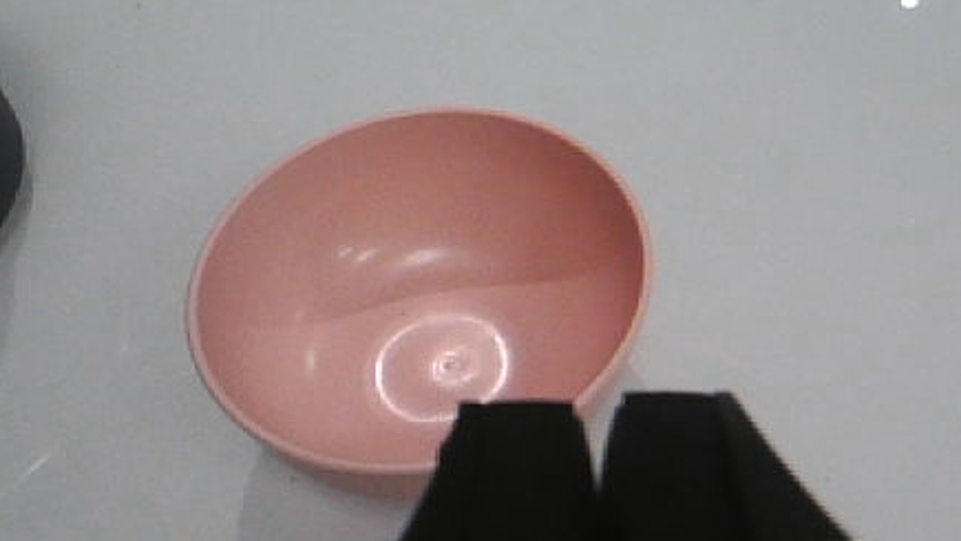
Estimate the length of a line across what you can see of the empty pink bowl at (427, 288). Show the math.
True span ≈ 13.0 cm
Edge pixels: (206, 379), (628, 197)
Apparent span = √((628 - 206)² + (379 - 197)²) = 460 px
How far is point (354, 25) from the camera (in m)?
0.496
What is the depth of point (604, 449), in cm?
32.0
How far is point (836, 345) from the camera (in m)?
0.366
